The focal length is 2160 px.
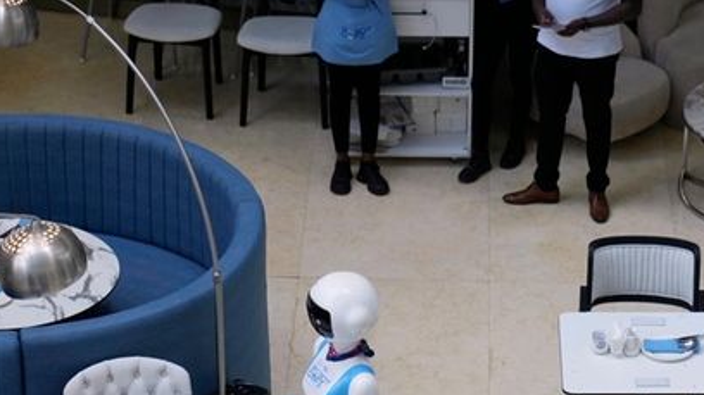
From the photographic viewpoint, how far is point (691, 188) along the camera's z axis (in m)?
11.9

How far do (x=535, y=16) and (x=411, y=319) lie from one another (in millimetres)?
1845

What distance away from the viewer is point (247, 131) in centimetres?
1255

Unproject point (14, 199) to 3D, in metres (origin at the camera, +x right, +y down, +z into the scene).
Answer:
(-1.65, 0.01, 10.52)

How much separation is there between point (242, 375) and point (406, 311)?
1.58 m

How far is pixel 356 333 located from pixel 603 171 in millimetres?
4065

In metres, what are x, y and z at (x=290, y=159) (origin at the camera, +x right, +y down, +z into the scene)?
(-0.35, -0.21, 12.23)

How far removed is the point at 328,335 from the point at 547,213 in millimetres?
4069

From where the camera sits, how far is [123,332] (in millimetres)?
8651

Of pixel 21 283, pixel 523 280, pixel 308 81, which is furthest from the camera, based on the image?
pixel 308 81

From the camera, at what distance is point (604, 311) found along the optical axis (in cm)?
993

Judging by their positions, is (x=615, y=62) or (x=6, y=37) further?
(x=615, y=62)

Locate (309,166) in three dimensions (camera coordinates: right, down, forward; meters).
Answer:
(-0.24, -0.17, 12.14)

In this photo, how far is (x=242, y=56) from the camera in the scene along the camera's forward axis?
1261 centimetres

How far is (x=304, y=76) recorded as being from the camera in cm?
1326

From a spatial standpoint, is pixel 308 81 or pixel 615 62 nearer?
pixel 615 62

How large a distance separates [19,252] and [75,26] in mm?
6965

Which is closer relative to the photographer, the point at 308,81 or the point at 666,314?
the point at 666,314

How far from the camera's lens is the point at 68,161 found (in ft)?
34.3

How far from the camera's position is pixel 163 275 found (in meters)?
10.2

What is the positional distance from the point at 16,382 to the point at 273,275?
262cm

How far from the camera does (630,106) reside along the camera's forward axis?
12.0 m

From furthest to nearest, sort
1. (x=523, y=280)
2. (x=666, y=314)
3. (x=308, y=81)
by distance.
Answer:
(x=308, y=81), (x=523, y=280), (x=666, y=314)
